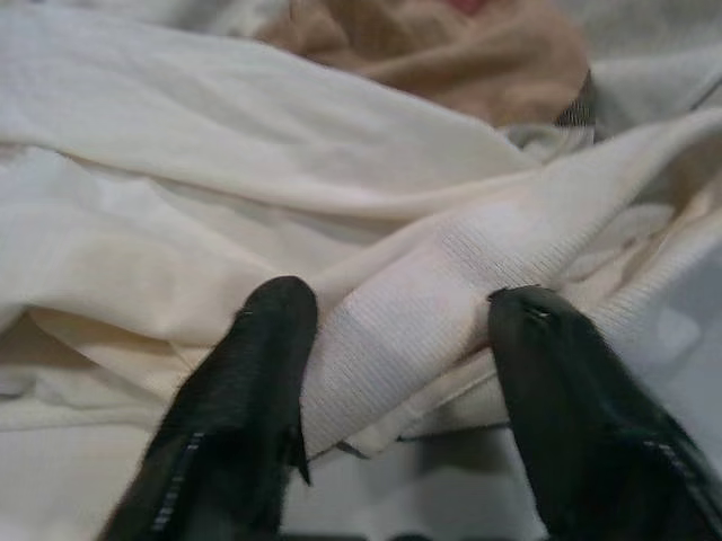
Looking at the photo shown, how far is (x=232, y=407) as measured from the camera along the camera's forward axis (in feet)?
0.203

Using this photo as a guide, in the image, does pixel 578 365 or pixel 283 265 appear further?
pixel 283 265

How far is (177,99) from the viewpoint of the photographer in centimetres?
16.3

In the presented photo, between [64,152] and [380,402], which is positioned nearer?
[380,402]

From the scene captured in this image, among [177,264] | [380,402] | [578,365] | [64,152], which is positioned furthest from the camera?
[64,152]

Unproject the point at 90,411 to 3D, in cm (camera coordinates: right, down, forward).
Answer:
(-6.8, 3.3, 11.2)

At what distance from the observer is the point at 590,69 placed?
142 mm

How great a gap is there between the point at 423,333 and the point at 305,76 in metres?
0.103

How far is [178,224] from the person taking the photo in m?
0.146

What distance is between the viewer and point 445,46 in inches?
5.94

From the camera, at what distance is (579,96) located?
138 mm

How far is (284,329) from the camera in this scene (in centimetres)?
8.0

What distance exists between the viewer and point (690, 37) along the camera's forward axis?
139 mm

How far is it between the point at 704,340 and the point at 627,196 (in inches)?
1.67

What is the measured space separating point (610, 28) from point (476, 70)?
0.152 ft

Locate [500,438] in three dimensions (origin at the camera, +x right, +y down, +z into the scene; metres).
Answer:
(0.031, 0.038, 0.105)

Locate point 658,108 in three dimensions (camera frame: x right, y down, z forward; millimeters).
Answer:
(85, -49, 132)

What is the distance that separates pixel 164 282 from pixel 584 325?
10.0 centimetres

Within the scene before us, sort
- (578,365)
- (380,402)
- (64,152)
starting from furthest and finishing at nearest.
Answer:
1. (64,152)
2. (380,402)
3. (578,365)

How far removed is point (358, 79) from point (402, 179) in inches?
1.63

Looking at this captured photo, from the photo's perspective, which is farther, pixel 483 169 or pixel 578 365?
pixel 483 169

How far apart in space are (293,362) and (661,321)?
8.6 cm

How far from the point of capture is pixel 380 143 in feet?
0.456
